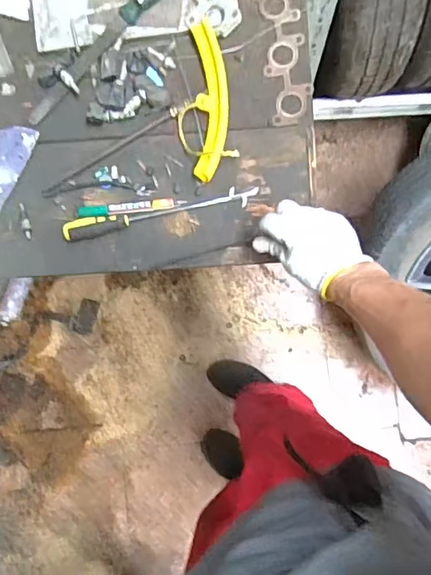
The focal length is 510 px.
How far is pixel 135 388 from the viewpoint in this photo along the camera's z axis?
4.636ft

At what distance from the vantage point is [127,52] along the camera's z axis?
754 millimetres

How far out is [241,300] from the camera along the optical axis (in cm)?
144.1

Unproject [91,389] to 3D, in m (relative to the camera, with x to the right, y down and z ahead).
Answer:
(-0.352, 0.291, 1.404)

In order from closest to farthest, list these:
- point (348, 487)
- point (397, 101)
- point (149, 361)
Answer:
point (348, 487) → point (397, 101) → point (149, 361)

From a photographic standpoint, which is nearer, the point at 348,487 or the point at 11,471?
the point at 348,487

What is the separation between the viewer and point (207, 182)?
0.73 meters

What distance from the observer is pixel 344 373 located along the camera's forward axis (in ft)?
4.62

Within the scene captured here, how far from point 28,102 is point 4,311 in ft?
2.58

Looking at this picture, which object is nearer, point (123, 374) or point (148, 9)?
point (148, 9)

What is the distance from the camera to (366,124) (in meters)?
1.47

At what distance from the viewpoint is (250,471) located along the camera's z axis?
2.311ft

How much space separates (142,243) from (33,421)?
890mm

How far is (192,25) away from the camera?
29.50 inches

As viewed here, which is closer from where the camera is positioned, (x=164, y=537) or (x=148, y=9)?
(x=148, y=9)

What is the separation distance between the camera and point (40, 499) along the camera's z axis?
4.434ft

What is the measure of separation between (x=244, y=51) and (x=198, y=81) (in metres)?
0.08

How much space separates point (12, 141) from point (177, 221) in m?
0.26

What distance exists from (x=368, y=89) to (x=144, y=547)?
50.16 inches

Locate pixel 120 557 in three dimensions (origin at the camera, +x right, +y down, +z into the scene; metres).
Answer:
(-0.258, 0.730, 1.304)

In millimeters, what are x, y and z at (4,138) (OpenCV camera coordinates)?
(-302, -210, 736)

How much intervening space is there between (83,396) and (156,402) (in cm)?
20.8

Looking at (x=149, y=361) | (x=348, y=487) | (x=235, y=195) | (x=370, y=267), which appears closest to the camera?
(x=348, y=487)
